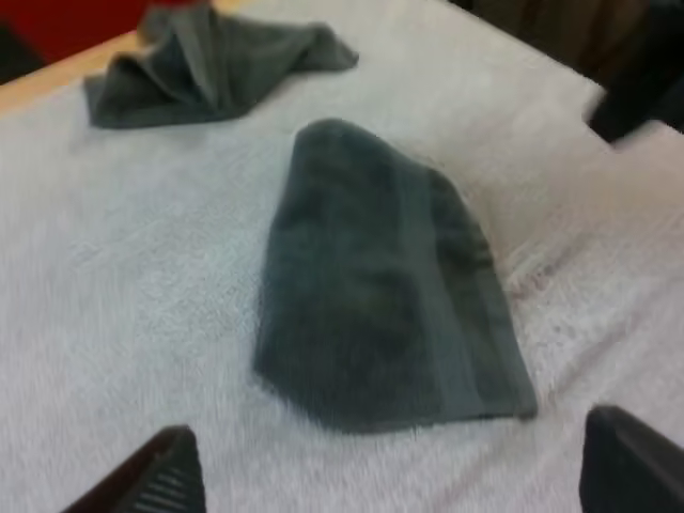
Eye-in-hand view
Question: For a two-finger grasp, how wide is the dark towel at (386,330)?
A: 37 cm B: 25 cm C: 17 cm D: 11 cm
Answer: C

